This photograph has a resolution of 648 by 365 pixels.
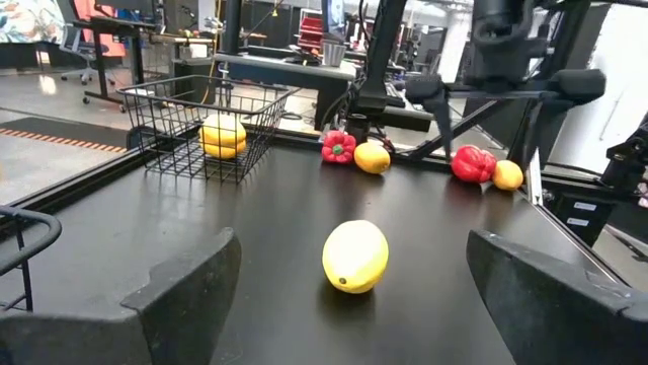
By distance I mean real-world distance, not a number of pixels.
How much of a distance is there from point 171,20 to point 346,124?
14.219 ft

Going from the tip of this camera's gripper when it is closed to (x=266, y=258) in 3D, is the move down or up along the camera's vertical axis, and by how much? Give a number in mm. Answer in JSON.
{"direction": "down", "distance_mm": 61}

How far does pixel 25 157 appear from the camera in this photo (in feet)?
7.690

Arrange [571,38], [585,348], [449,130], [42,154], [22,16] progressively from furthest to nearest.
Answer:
[22,16] > [42,154] > [571,38] > [449,130] > [585,348]

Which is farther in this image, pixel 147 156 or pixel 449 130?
pixel 147 156

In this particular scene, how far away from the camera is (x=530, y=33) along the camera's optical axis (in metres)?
0.295

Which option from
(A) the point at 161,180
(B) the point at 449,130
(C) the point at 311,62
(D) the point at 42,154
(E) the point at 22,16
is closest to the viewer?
(B) the point at 449,130

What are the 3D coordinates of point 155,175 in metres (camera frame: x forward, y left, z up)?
(0.513, 0.269, 0.016)

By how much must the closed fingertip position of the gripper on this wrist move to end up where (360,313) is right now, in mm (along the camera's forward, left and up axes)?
(199, -22, -101)

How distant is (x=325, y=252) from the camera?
1.085ft

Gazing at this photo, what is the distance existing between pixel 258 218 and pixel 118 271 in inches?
6.73

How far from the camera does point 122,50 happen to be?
12.500 ft

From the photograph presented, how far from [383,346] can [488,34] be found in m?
0.309

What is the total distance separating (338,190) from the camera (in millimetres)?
557

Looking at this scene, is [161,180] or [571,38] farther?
[571,38]

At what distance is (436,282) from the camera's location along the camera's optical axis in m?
0.366

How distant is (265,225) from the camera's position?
1.398 feet

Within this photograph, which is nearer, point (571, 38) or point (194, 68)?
point (571, 38)

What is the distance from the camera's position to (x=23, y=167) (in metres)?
2.198

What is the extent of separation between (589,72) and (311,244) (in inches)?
13.21

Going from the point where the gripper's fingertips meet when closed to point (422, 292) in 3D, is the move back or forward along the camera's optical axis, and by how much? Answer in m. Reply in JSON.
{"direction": "forward", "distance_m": 0.237}

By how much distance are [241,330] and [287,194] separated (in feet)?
0.879

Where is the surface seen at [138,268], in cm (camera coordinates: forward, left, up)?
(32.4, 18.7, -8.1)

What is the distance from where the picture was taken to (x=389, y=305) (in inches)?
12.73

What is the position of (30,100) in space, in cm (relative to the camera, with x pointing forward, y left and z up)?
(343.3, 313.1, 90.4)

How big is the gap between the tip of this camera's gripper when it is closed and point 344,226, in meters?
0.239

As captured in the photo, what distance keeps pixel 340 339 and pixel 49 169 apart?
275.0 cm
